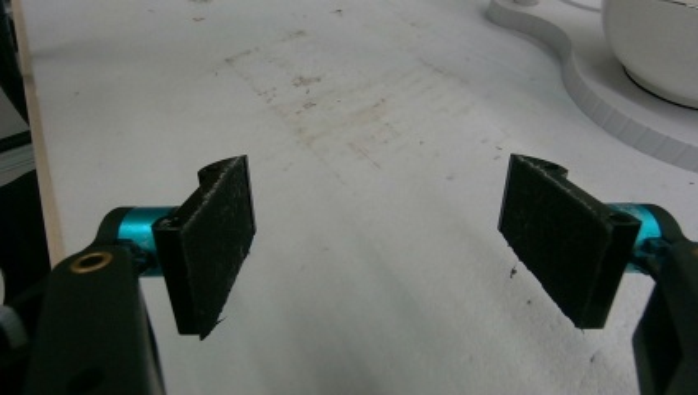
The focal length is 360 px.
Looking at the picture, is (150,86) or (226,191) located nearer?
(226,191)

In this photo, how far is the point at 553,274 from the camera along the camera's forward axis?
86mm

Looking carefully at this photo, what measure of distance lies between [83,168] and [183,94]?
0.086 metres

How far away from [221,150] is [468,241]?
0.516 feet

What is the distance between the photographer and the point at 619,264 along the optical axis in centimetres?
7.2

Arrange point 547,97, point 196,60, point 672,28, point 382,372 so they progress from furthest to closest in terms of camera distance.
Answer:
point 196,60 → point 547,97 → point 672,28 → point 382,372

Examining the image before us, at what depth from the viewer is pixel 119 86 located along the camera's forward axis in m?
0.282

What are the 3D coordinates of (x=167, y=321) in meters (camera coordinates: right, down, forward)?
(-0.081, 0.056, 0.158)

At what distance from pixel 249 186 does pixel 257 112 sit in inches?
5.84

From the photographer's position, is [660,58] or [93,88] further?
[93,88]

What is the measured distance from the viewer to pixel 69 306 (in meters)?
0.057

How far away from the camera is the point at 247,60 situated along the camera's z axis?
29.4 cm

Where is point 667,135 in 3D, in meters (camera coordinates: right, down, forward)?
(0.174, -0.033, 0.194)

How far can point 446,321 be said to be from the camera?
151 millimetres

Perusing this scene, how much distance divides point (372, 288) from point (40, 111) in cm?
28.5

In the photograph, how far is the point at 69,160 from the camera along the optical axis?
230 mm

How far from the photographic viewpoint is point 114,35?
0.338m

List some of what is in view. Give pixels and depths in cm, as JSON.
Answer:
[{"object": "stained mat", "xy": [346, 124], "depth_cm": 23.5}]
